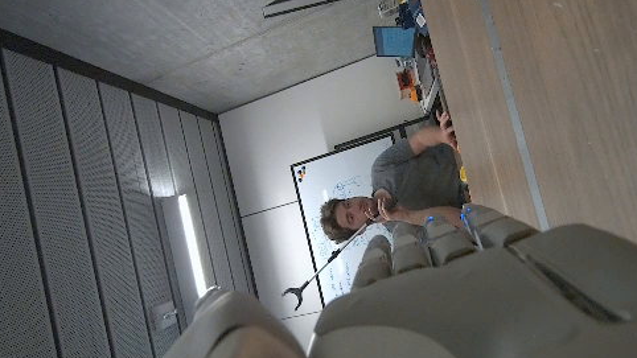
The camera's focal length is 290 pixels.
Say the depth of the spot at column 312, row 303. 2.29m.
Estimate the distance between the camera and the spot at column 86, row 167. 1.48m.
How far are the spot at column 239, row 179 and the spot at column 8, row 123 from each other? 1.41m.
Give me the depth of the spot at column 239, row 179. 2.52m.
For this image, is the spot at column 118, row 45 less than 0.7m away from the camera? Nope.
